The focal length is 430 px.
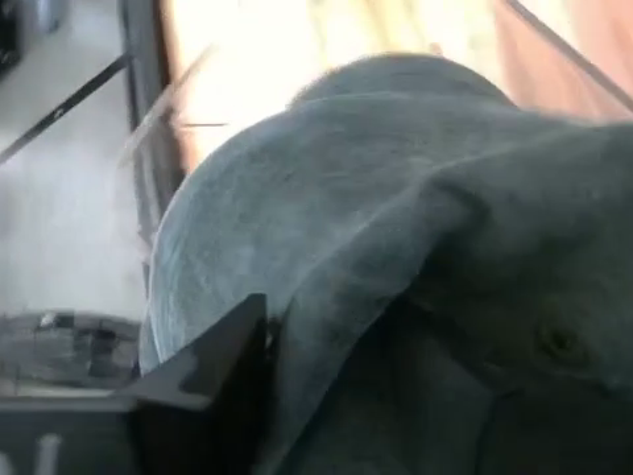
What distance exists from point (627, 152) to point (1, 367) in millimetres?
1380

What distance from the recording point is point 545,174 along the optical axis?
89 mm

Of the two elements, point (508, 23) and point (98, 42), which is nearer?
point (508, 23)

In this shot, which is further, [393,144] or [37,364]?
[37,364]

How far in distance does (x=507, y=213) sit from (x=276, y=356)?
54 millimetres

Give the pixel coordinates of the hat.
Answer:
(430,264)

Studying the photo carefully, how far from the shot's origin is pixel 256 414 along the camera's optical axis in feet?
0.29

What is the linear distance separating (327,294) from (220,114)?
0.801 feet

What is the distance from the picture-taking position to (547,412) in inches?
1.97

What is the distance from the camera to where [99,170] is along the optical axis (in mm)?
1897

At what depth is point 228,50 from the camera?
302 millimetres

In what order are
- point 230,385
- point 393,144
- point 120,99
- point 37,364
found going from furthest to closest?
1. point 120,99
2. point 37,364
3. point 393,144
4. point 230,385

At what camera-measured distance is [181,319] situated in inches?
4.80

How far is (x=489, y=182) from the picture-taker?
0.287ft

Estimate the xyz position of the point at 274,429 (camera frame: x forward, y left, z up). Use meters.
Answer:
(0.086, 0.009, -0.039)

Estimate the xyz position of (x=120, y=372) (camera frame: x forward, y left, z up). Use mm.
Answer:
(1150, 548, -378)

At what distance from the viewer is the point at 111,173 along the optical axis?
184.9 centimetres

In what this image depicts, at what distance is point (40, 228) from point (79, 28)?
105.7 centimetres
